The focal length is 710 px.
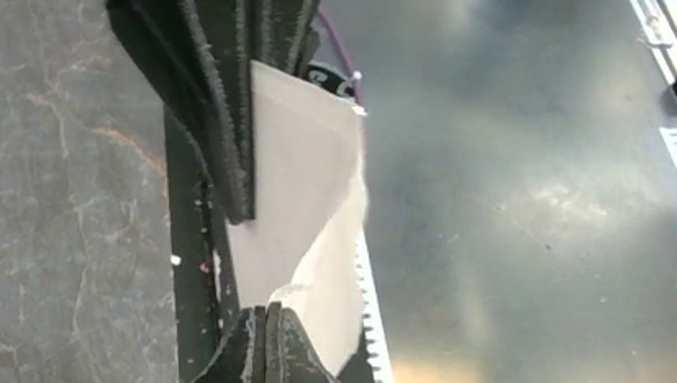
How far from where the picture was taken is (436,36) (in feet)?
2.481

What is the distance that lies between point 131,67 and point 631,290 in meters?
0.489

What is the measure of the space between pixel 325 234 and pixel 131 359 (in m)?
0.383

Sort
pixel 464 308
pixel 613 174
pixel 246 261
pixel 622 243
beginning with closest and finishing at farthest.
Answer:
pixel 246 261, pixel 464 308, pixel 622 243, pixel 613 174

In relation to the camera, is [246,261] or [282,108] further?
[246,261]

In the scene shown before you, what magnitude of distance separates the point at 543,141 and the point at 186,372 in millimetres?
412

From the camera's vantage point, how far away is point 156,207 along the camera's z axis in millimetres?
572

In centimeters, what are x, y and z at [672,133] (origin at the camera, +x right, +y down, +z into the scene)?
(33.8, -5.8, 75.7)

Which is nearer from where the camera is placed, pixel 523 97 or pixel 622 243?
pixel 622 243

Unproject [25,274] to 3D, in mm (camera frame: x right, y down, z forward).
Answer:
(-237, 62, 513)

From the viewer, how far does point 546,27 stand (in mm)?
805

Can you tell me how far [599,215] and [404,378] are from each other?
263 mm

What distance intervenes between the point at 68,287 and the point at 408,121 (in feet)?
1.136

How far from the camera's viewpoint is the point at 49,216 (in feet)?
1.782

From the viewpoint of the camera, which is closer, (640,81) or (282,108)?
(282,108)

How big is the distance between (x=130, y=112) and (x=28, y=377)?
249mm

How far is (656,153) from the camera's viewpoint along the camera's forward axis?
73.9 cm

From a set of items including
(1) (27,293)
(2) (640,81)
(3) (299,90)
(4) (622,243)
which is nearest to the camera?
(3) (299,90)

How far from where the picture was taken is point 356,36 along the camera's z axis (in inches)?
28.77

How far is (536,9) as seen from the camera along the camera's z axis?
0.819 meters

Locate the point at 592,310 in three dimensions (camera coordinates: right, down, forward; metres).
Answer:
(0.213, 0.102, 0.616)

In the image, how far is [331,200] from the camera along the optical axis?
0.527 ft

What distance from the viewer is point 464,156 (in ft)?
2.218
